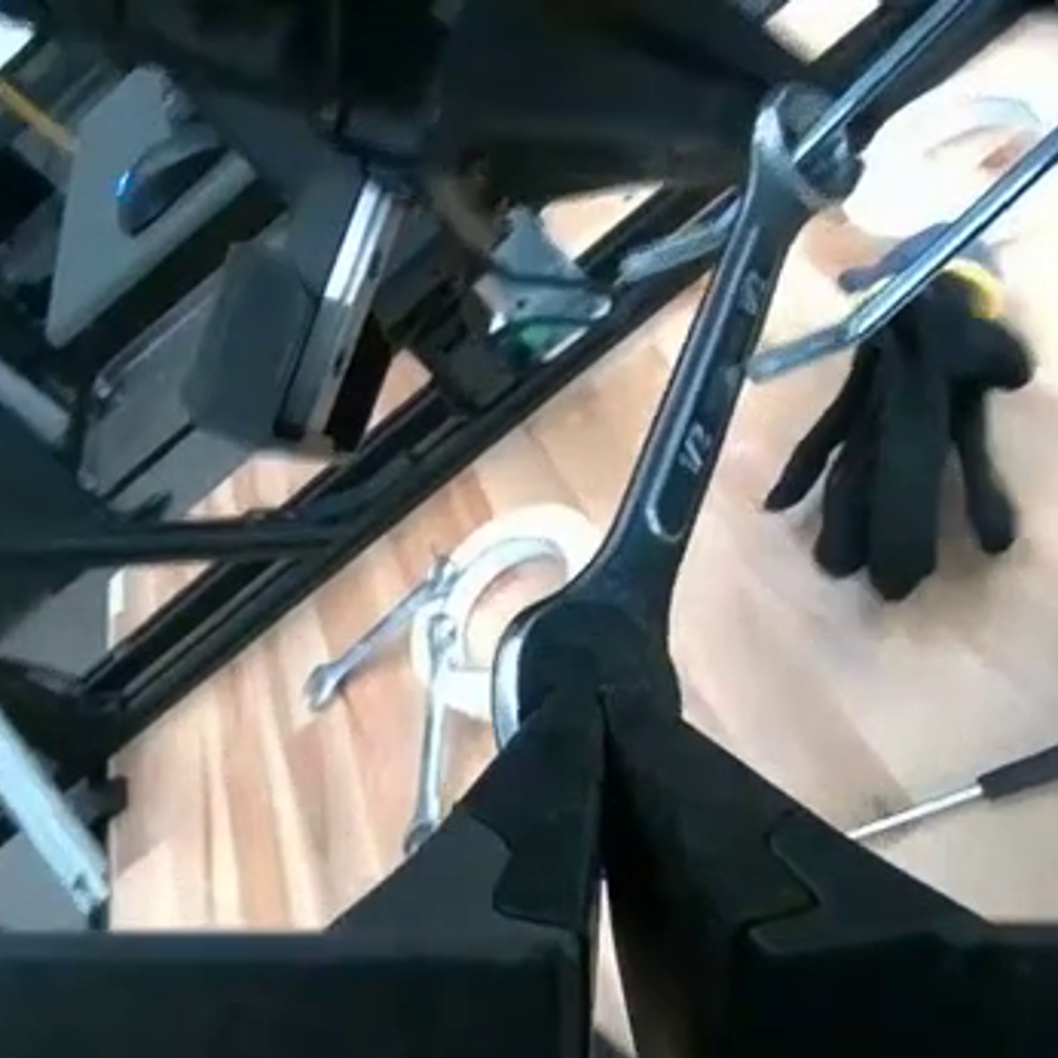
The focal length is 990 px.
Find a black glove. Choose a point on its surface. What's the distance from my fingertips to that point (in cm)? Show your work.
Where the fingertips would meet: pixel (608, 719), depth ≈ 10.9 cm
Black glove: pixel (906, 429), depth ≈ 38.3 cm
Ahead = object depth - fingertip depth = 38.3 - 10.9 = 27.4 cm
Right of the fingertips ≈ 14.2 cm
Down from the fingertips ≈ -6.5 cm
Straight-line distance = √(ahead² + right² + down²) = √(27.4² + 14.2² + (-6.5)²) = 31.5 cm
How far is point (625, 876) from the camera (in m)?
0.09
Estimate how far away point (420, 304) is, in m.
0.55
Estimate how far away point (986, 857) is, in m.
0.33
